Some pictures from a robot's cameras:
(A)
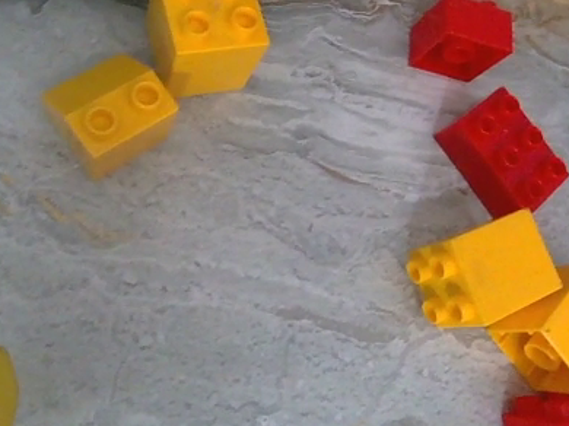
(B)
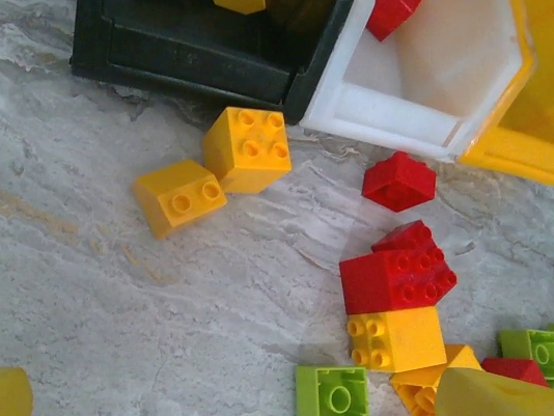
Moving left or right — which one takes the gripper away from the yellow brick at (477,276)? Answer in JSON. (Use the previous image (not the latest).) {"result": "left"}
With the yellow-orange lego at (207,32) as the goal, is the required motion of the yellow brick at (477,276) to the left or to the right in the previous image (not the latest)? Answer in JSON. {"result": "left"}
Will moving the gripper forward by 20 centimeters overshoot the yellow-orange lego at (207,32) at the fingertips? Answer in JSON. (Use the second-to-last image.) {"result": true}
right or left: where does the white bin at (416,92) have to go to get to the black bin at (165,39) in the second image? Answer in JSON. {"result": "left"}
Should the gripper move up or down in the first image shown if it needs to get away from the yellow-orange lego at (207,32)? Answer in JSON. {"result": "down"}
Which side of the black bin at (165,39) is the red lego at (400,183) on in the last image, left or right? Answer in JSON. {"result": "right"}
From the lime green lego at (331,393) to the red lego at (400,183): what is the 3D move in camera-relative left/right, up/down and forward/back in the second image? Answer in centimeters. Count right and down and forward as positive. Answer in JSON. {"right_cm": 5.3, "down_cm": -11.1, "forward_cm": 4.1}
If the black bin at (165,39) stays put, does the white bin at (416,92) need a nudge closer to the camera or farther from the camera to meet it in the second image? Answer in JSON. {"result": "closer"}
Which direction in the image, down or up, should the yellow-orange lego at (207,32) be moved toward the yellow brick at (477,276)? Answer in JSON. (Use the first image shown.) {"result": "down"}
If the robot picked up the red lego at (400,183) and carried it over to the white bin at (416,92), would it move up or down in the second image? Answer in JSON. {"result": "up"}
